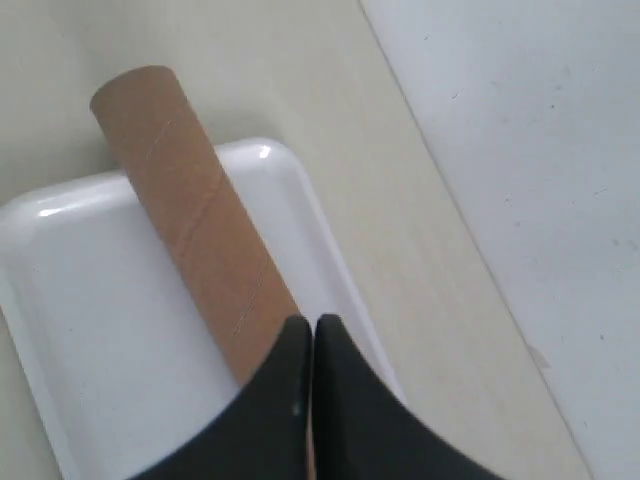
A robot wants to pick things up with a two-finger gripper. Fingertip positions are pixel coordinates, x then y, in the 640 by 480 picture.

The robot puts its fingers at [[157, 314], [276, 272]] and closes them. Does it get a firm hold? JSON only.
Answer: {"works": false, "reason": "off_balance"}

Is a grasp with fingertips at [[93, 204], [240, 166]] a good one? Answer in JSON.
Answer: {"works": true}

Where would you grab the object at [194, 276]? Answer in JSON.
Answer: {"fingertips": [[126, 234], [247, 207]]}

